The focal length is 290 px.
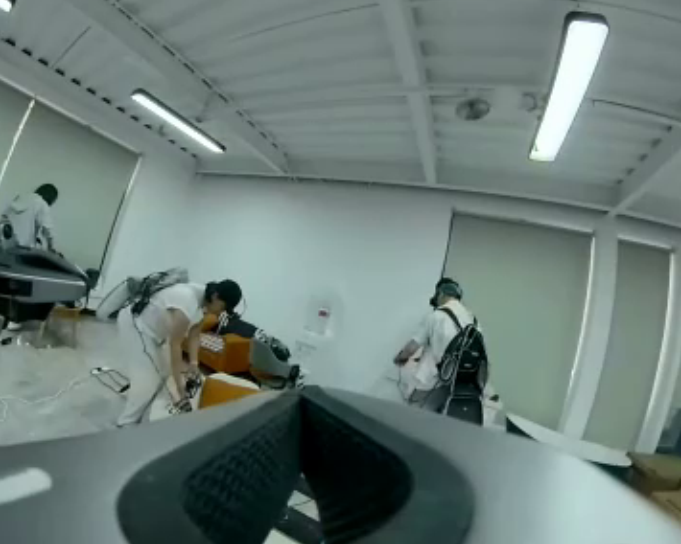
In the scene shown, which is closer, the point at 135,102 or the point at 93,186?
the point at 135,102

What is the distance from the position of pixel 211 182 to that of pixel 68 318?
309.9cm

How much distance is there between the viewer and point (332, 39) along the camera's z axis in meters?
1.575

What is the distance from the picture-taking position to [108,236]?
11.867 feet

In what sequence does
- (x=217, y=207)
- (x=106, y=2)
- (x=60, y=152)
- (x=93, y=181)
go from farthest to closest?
(x=217, y=207) → (x=93, y=181) → (x=60, y=152) → (x=106, y=2)

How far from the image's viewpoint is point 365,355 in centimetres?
330.0

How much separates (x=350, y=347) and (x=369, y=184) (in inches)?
79.70

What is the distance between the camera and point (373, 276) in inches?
134.53

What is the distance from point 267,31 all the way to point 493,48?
4.877ft

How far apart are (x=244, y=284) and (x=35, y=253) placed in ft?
12.656

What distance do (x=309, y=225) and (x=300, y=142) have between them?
1.084m

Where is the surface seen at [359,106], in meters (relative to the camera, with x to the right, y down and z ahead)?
(0.200, -1.448, 2.303)

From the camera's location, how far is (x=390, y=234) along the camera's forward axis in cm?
342.3

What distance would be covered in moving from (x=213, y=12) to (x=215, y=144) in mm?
1584

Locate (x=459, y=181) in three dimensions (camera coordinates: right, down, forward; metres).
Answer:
(1.318, -0.969, 2.998)

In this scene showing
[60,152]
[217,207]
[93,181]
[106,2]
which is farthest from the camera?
[217,207]

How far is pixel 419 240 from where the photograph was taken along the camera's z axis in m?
3.314

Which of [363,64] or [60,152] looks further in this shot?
[60,152]

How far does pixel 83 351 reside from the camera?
95.09 inches

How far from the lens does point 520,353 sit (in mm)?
2876

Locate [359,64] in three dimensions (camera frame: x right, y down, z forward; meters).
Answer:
(0.178, -1.483, 1.779)

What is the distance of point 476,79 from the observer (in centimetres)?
168.0

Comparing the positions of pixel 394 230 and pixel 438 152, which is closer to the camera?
pixel 438 152
